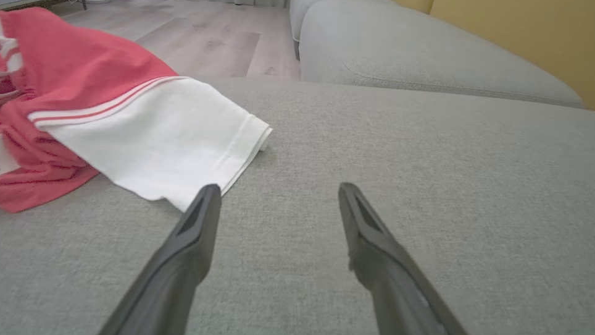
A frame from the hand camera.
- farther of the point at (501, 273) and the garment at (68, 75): The garment at (68, 75)
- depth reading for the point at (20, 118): 6.8 inches
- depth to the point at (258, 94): 13.5 inches
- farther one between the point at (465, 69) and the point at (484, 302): The point at (465, 69)
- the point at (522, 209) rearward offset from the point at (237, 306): 3.0 inches
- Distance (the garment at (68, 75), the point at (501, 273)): 12.4 inches
